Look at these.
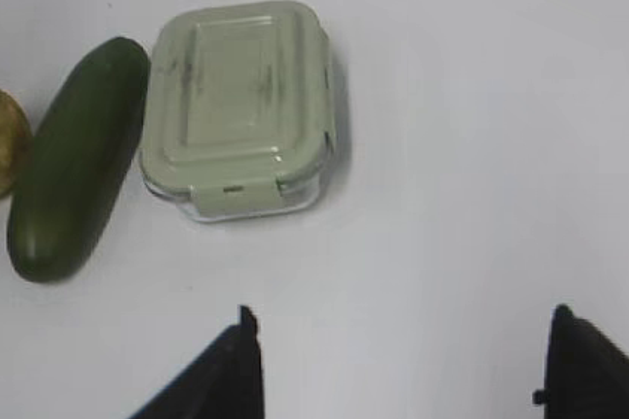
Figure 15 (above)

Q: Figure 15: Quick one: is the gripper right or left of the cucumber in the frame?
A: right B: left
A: A
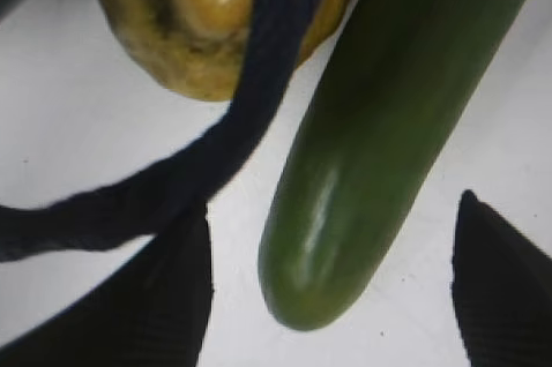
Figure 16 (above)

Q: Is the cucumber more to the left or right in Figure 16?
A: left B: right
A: B
